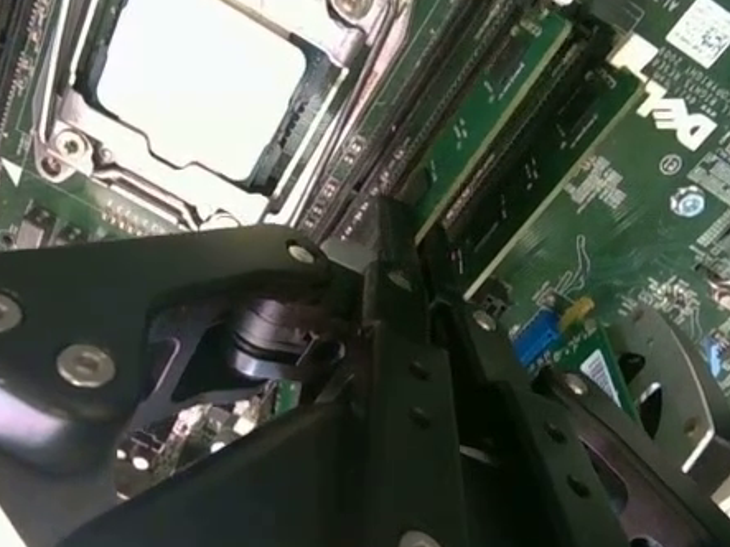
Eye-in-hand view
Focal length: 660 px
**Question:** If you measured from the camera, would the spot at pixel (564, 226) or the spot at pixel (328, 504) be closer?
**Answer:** the spot at pixel (328, 504)

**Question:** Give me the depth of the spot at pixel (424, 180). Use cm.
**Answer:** approximately 16.2 cm

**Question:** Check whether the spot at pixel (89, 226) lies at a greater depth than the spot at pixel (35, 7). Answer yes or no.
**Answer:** yes

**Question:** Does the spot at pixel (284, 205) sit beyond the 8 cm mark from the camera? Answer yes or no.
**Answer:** yes

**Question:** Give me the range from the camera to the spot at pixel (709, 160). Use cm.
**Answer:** approximately 16.2 cm

